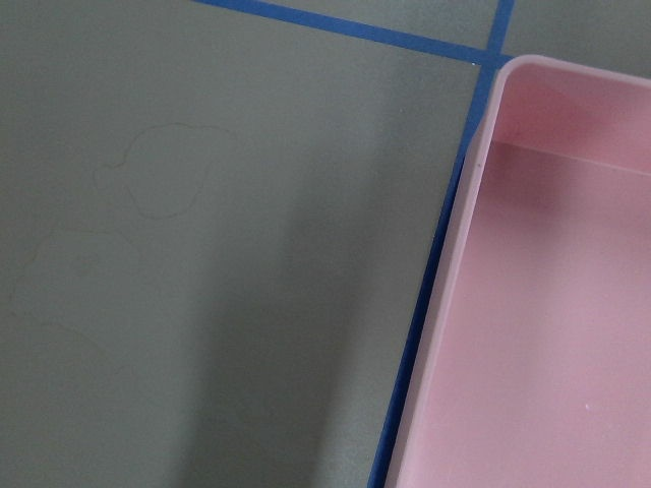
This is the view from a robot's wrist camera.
**How far away from the viewer does the surface at (422, 287) sit?**
Its depth is about 314 mm.

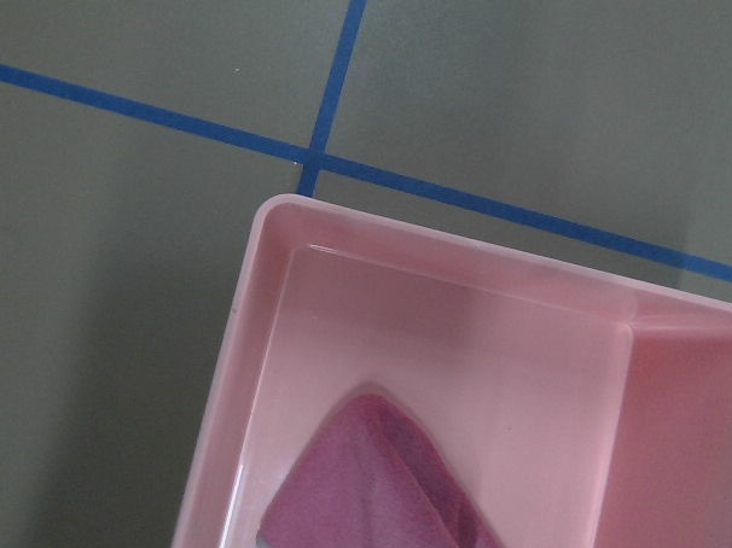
**How far away from the viewer does the surface at (61, 509) sit?**
Its depth is about 326 mm.

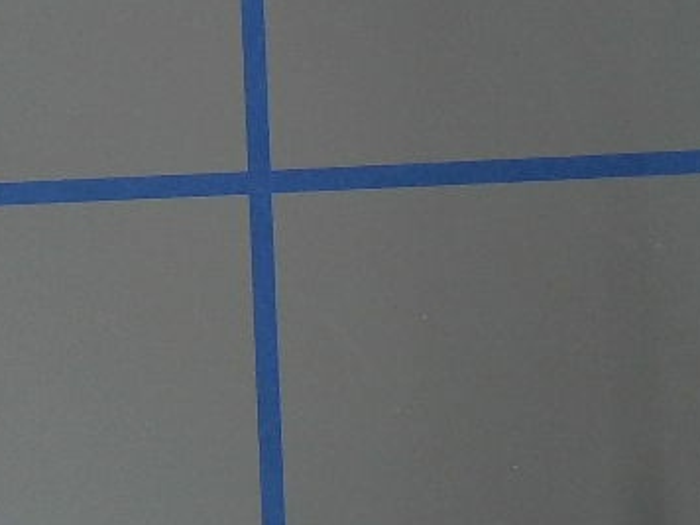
**How far away from the viewer does the surface at (323, 468) sit?**
Its depth is about 397 mm.

